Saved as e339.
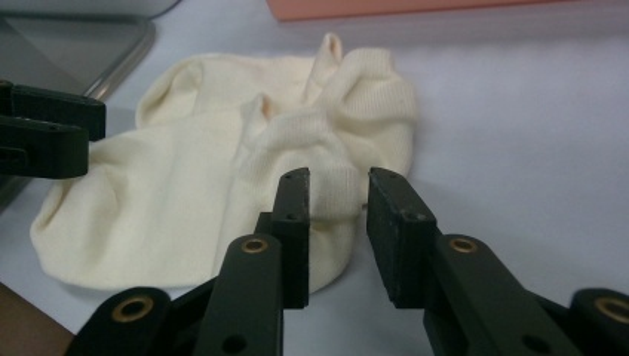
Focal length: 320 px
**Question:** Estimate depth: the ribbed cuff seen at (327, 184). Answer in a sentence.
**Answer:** It's roughly 9.6 cm from the lens.

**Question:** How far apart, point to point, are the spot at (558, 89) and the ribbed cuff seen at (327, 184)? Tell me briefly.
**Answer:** 10.4 cm or so.

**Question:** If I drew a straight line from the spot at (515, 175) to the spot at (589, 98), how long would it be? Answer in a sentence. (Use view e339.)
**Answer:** It's about 4.5 cm.

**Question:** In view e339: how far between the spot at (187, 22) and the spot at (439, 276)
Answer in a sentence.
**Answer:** That's roughly 25.5 cm.

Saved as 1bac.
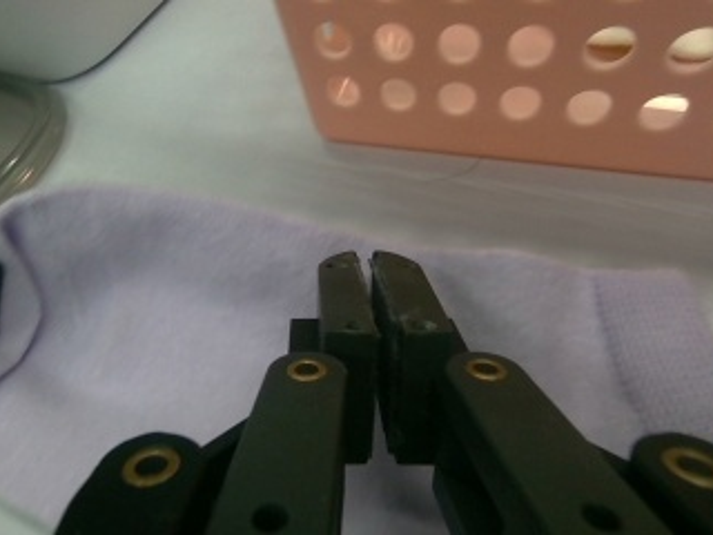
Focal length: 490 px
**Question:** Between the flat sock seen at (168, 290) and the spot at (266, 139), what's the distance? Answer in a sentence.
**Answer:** It's about 6.9 cm.

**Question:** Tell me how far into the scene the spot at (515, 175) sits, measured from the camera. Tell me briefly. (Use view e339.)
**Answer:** Depth: 11.3 cm.

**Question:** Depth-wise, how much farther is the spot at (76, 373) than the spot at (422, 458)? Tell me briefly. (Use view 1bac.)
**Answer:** 2.5 cm farther.

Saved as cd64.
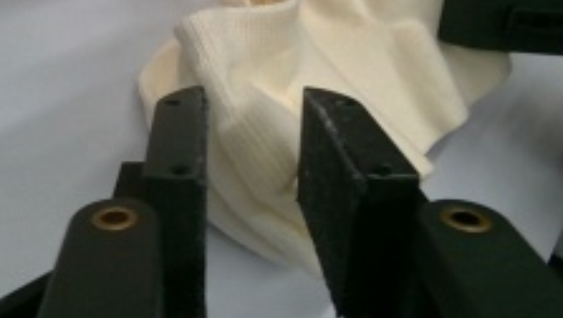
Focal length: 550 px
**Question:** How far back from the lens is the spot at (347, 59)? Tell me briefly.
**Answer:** Around 15.4 cm.

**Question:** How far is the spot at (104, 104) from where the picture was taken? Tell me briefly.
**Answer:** About 14.1 cm from the camera.

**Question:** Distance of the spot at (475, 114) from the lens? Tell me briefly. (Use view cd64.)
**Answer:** Close to 23.3 cm.

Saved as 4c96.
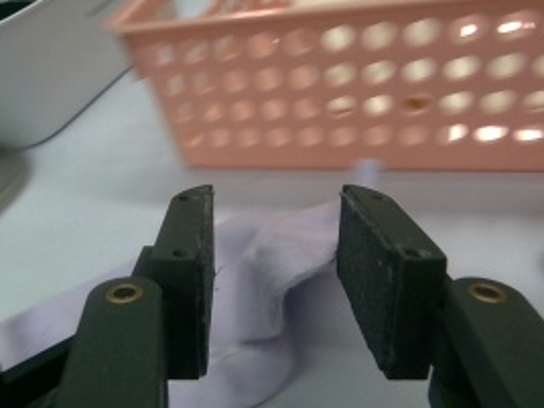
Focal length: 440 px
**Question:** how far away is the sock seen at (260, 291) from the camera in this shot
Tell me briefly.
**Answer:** 14.8 cm.

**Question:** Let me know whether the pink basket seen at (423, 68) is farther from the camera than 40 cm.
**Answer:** no

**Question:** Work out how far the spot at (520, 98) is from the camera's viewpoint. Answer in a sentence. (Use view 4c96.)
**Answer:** The spot at (520, 98) sits about 17.3 cm away.

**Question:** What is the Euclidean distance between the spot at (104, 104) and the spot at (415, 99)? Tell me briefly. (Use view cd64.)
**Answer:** Roughly 8.9 cm in a straight line.

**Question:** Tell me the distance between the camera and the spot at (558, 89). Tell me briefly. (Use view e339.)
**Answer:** Around 12.6 cm.

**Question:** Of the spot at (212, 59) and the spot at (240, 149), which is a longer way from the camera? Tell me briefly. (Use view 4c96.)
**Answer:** The spot at (240, 149).

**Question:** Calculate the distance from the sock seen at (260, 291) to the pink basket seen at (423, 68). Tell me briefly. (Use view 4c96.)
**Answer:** Straight line: 10.5 cm.

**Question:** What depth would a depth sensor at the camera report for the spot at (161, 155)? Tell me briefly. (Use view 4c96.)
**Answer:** About 25.3 cm.

